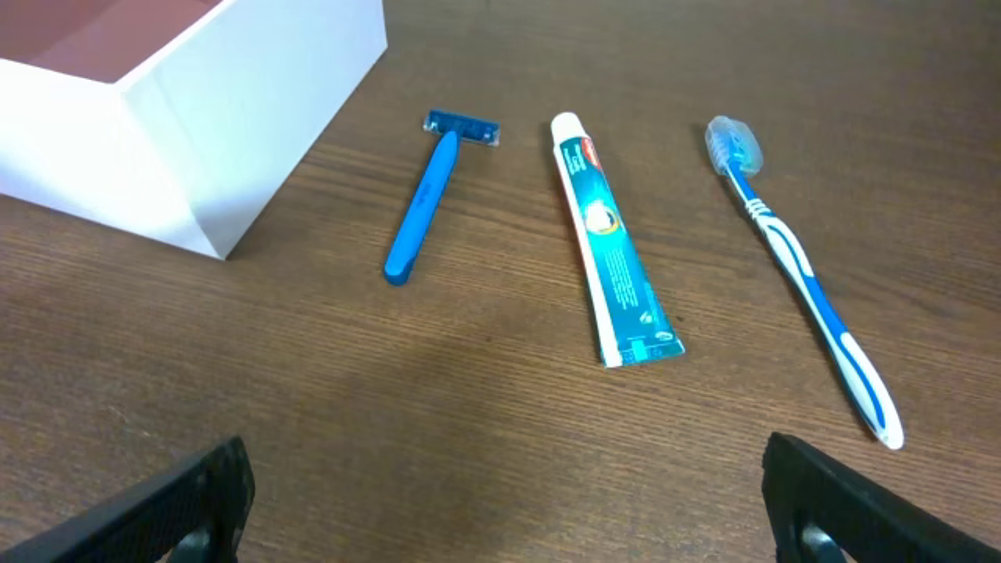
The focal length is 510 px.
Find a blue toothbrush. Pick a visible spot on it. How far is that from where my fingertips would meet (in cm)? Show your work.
Where the fingertips would meet: pixel (494, 466), depth ≈ 9.5 cm
Blue toothbrush: pixel (735, 150), depth ≈ 28.3 cm
Ahead = object depth − fingertip depth = 28.3 − 9.5 = 18.8 cm
Right of the fingertips ≈ 13.5 cm
Down from the fingertips ≈ -10.7 cm
Total distance = √(ahead² + right² + down²) = √(18.8² + 13.5² + (-10.7)²) = 25.5 cm
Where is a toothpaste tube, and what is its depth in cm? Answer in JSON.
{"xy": [637, 338], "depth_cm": 21.6}
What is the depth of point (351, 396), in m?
0.203
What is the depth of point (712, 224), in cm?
26.9
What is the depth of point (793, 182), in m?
0.292
